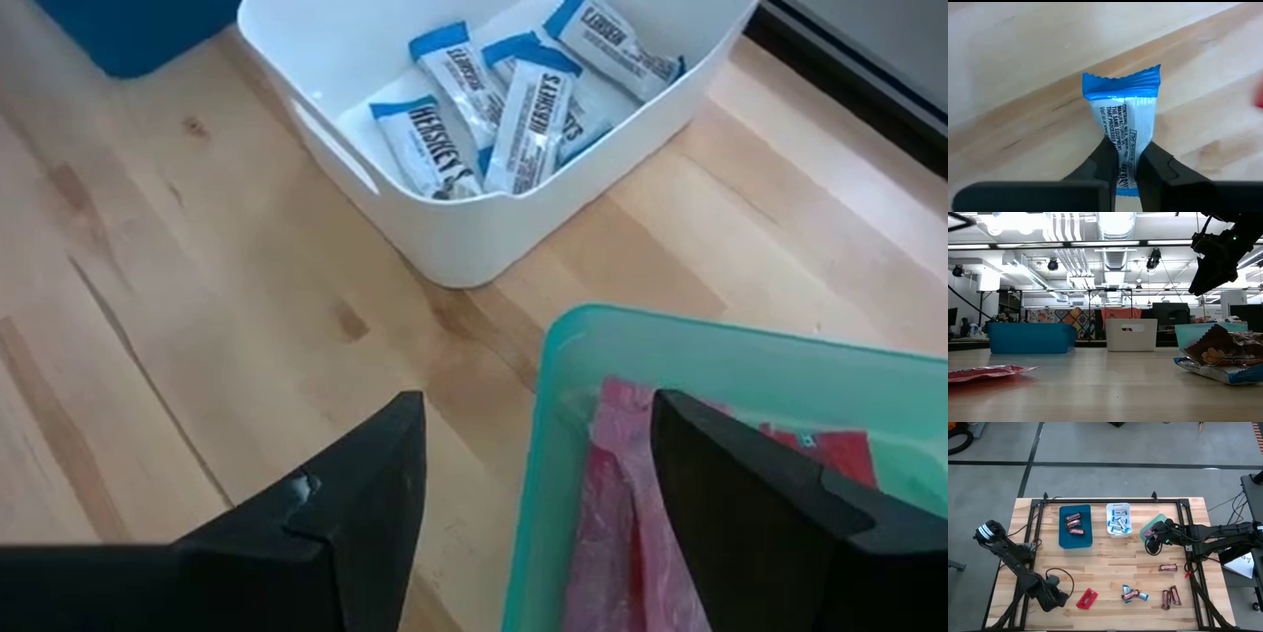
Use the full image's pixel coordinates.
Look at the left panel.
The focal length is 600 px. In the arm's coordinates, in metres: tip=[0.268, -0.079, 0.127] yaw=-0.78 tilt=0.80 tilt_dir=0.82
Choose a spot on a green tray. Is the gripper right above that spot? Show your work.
Green tray: pixel (721, 353)
Going straight down, the gripper lands at: (539, 518)
Offset right in the picture ~ 0.062 m
Offset up in the picture ~ 0.049 m
Picture right, in the arm's axes = (cos(yaw), sin(yaw)) = (cos(-0.78), sin(-0.78)) = (0.711, -0.703)
Picture up, in the arm's axes = (-sin(yaw), cos(yaw)) = (0.703, 0.711)
Move = offset right * picture right + offset up * picture up = 0.062 * (0.711, -0.703) + 0.049 * (0.703, 0.711) = (0.079, -0.009) m
Target = tip + move = (0.268, -0.079) + (0.079, -0.009) = (0.347, -0.088) m
Length of the move = sqrt(0.079**2 + (-0.009)**2) = 0.080 m
Lined up (within 0.02 m)? 0.080 >= 0.02, so no
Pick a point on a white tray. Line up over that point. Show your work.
White tray: pixel (463, 234)
Going straight down, the gripper lands at: (539, 518)
Offset right in the picture ~ -0.027 m
Offset up in the picture ~ 0.096 m
Picture right, in the arm's axes = (cos(yaw), sin(yaw)) = (cos(-0.78), sin(-0.78)) = (0.711, -0.703)
Picture up, in the arm's axes = (-sin(yaw), cos(yaw)) = (0.703, 0.711)
Move = offset right * picture right + offset up * picture up = -0.027 * (0.711, -0.703) + 0.096 * (0.703, 0.711) = (0.048, 0.087) m
Target = tip + move = (0.268, -0.079) + (0.048, 0.087) = (0.316, 0.008) m
Length of the move = sqrt(0.048**2 + 0.087**2) = 0.099 m
Lined up to begin with (within 0.02 m)? 0.099 >= 0.02, so no
